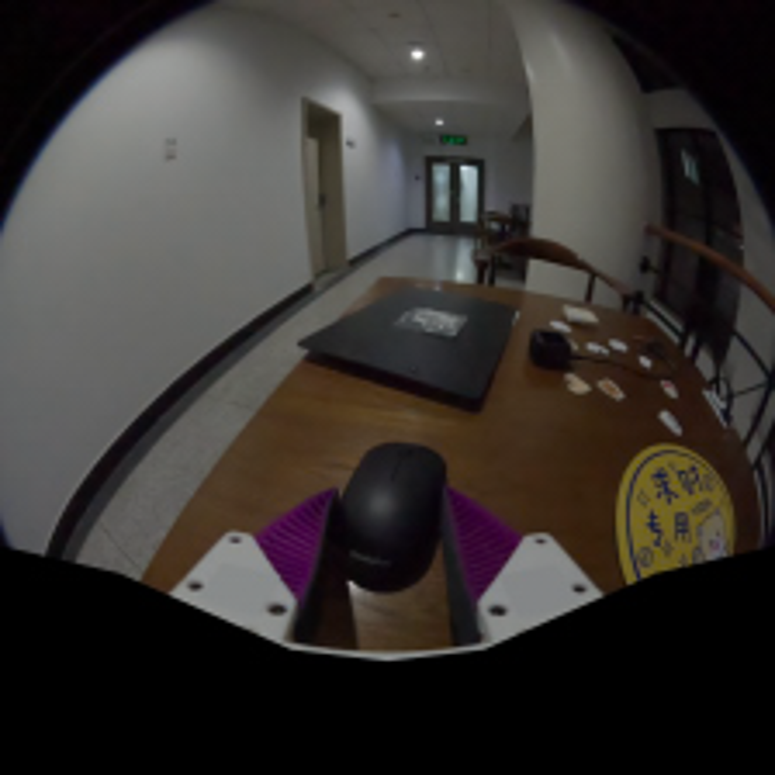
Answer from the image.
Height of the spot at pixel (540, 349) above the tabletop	2.3 cm
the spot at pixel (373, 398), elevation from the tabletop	0.0 cm
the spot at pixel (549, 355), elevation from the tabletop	1.7 cm
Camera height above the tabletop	18.4 cm
